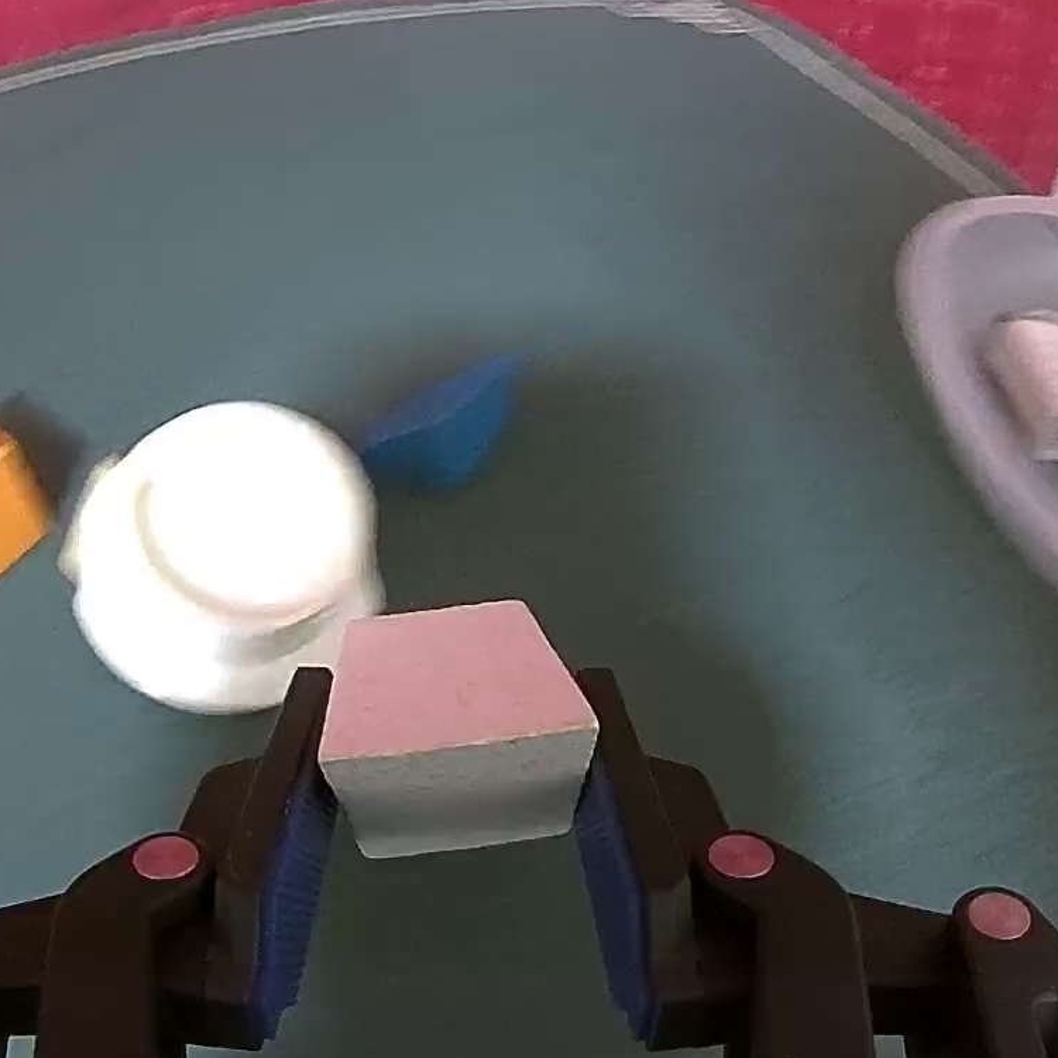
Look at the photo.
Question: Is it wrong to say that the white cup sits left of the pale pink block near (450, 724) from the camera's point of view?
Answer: no

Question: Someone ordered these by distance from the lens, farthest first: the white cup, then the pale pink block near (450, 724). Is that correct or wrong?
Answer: correct

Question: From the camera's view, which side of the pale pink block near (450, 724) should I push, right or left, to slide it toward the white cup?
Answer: right

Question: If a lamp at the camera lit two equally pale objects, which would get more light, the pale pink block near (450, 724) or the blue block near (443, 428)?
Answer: the pale pink block

